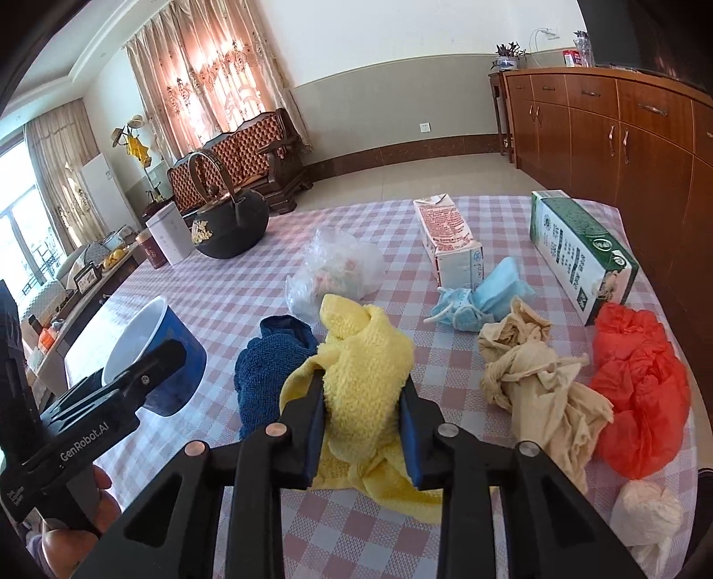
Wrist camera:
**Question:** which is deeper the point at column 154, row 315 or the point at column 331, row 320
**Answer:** the point at column 154, row 315

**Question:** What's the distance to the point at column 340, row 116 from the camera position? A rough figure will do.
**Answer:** 2.00 meters

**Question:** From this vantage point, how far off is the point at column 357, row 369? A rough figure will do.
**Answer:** 0.11 meters

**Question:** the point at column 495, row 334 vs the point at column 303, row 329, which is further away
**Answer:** the point at column 303, row 329

